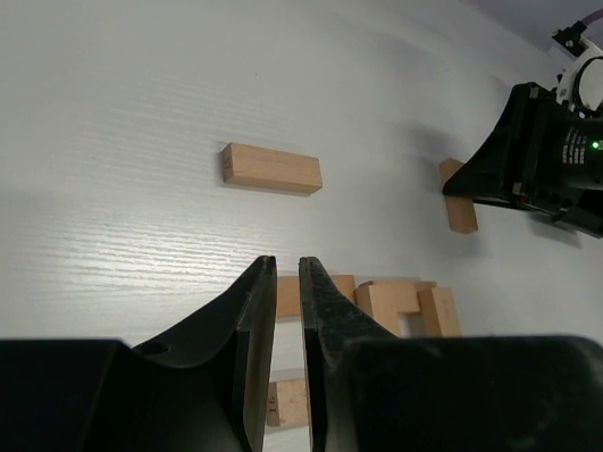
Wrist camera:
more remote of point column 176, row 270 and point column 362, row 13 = point column 362, row 13
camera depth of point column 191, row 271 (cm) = 26.9
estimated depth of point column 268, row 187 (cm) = 32.1
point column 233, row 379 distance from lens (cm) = 7.2
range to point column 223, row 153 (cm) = 30.7
